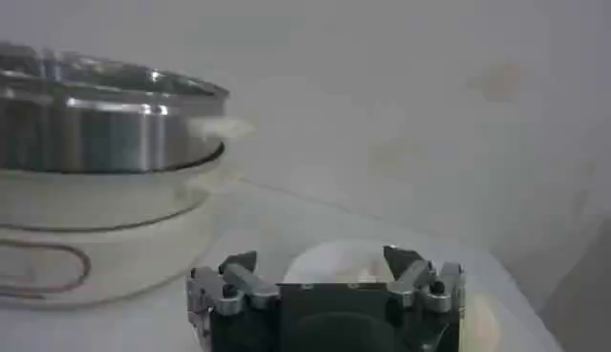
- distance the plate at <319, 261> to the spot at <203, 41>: 54 cm
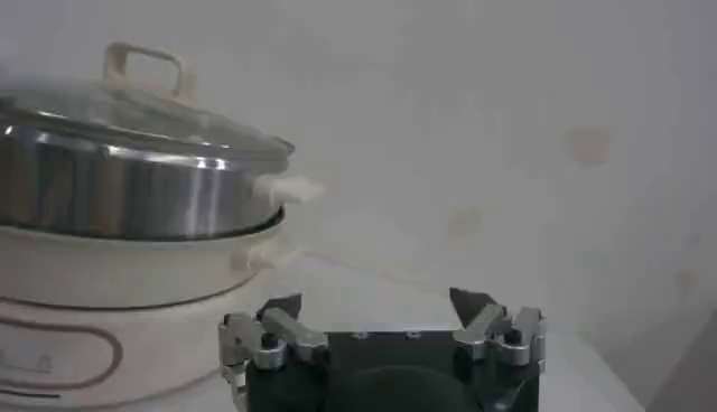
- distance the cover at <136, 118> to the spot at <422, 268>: 53 cm
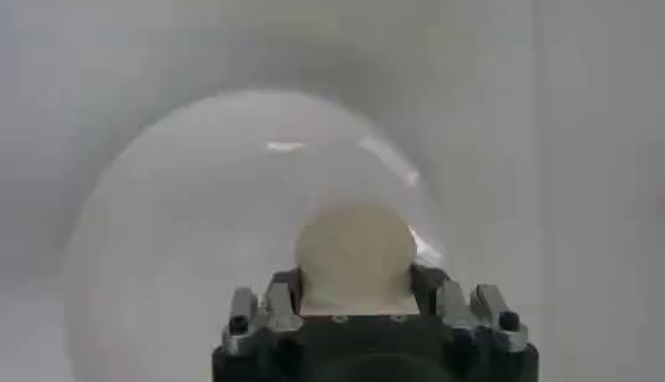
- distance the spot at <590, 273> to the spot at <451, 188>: 15 cm
